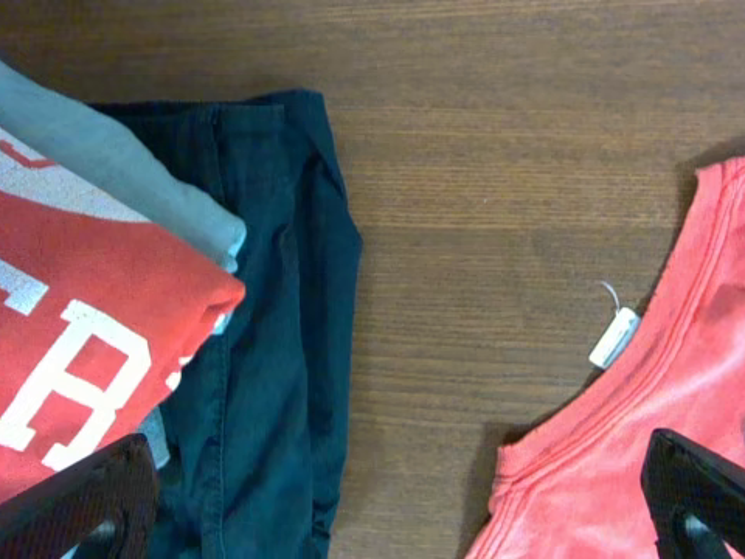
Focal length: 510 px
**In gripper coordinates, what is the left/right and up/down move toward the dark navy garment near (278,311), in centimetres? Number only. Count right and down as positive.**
(-5.8, 4.4)

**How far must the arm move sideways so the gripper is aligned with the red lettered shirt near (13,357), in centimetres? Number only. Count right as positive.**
-12.4

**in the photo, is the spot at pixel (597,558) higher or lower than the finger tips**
lower

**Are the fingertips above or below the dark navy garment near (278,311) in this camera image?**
below

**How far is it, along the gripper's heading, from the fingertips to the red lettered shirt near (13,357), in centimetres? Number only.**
6.0

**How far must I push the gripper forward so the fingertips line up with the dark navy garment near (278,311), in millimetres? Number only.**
133

